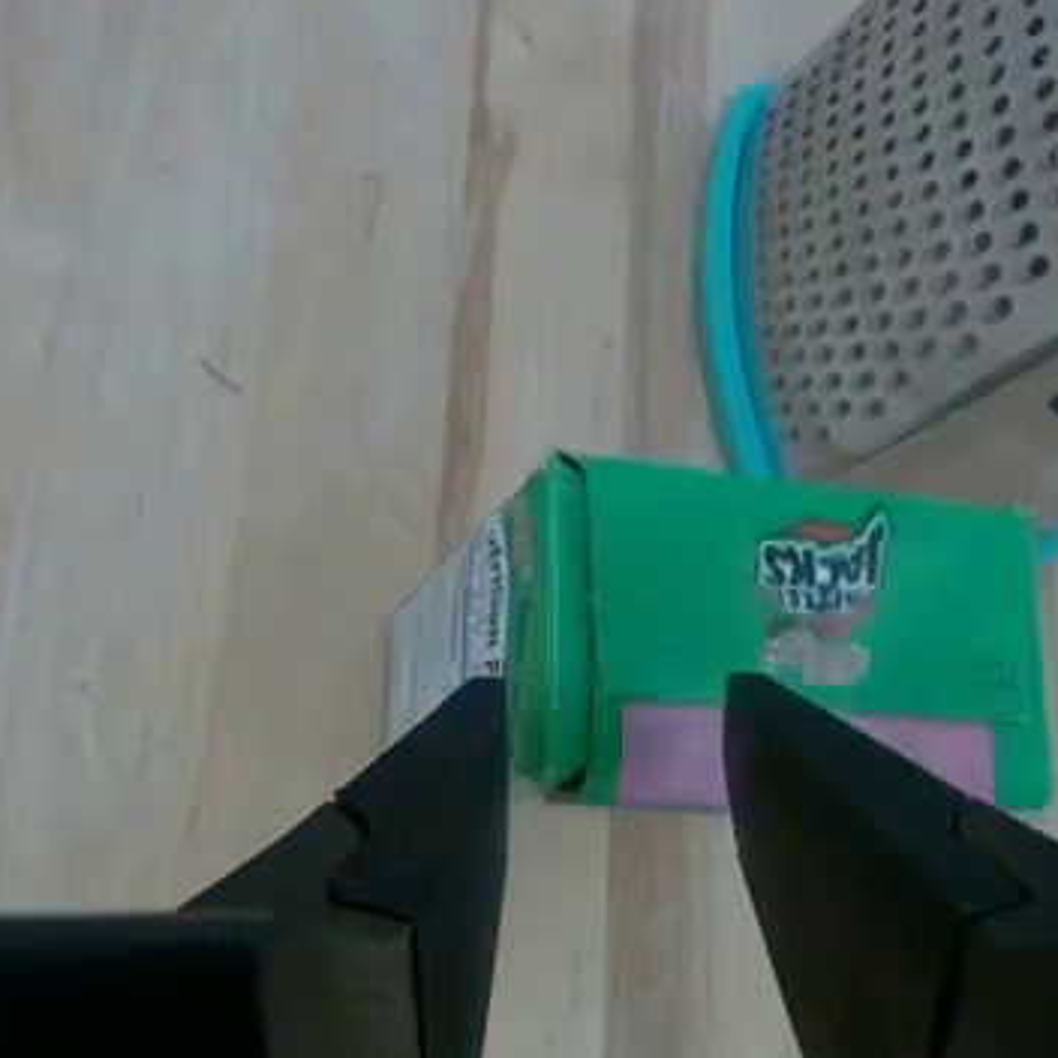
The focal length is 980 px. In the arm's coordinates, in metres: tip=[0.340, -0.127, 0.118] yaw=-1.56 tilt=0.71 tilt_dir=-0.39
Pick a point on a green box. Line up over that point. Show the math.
Green box: at (788, 638)
Going straight down, the gripper lands at: (590, 714)
Offset right in the picture ≈ 0.027 m
Offset up in the picture ≈ 0.010 m
Picture right, in the arm's axes = (cos(yaw), sin(yaw)) = (cos(-1.56), sin(-1.56)) = (0.011, -1.000)
Picture up, in the arm's axes = (-sin(yaw), cos(yaw)) = (1.000, 0.011)
Move = offset right × picture right + offset up × picture up = 0.027 × (0.011, -1.000) + 0.010 × (1.000, 0.011) = (0.010, -0.027) m
New position = tip + move = (0.340, -0.127) + (0.010, -0.027) = (0.350, -0.154) m
Distance to move = √(0.010² + (-0.027)²) = 0.029 m
Already lined up (within 0.02 m)? 0.029 ≥ 0.02, so no
